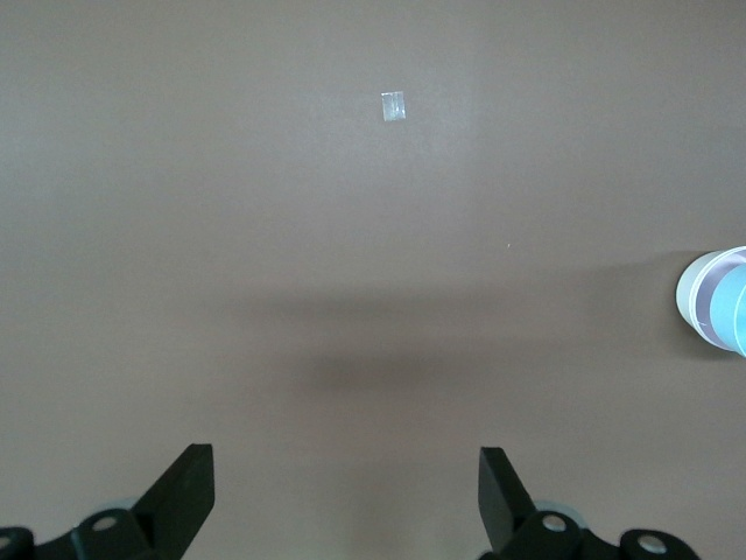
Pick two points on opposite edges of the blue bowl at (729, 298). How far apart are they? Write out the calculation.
True size ≈ 7.5 cm
Opposite edges: (727, 273), (727, 345)
Size in the image = 345 − 273 = 72 px
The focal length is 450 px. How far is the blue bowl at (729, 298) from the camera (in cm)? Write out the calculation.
Depth = focal length × true size ÷ size in the image = 450 × 7.5 ÷ 72 = 46.9 cm
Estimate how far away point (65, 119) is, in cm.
51.1
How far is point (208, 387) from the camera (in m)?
0.575
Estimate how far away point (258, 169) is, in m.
0.518
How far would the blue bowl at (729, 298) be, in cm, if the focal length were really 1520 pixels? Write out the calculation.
Depth = focal length × true size ÷ size in the image = 1520 × 7.5 ÷ 72 = 158.3 cm
